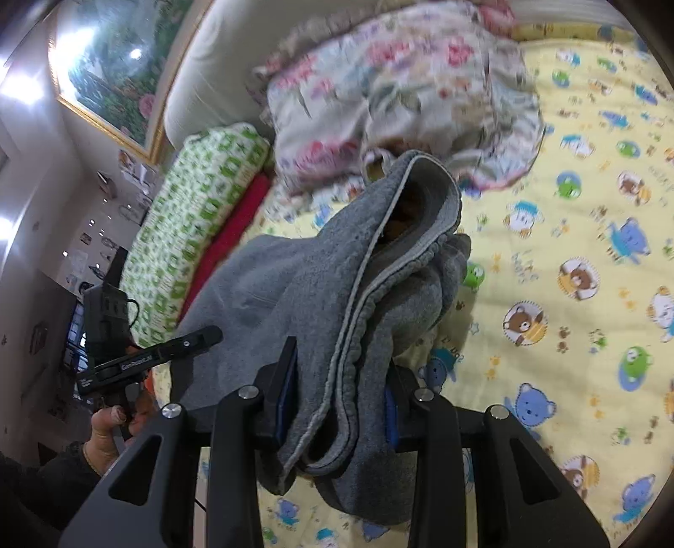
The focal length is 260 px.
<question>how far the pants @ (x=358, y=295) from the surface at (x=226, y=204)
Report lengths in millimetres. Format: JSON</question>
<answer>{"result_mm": 487}</answer>
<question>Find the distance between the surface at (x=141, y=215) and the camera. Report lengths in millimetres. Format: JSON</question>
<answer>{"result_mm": 2232}</answer>
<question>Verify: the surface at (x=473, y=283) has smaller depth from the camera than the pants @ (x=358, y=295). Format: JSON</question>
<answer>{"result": false}</answer>
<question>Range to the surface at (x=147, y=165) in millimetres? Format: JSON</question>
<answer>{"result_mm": 1233}</answer>
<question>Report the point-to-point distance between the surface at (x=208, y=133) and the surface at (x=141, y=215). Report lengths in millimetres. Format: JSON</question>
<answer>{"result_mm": 2551}</answer>
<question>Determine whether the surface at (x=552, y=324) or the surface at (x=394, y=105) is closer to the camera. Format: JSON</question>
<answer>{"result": "surface at (x=552, y=324)"}</answer>
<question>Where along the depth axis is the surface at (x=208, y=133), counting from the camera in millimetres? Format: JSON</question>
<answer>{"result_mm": 503}</answer>
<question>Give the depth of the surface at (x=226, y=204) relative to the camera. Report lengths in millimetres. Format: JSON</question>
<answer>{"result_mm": 489}</answer>
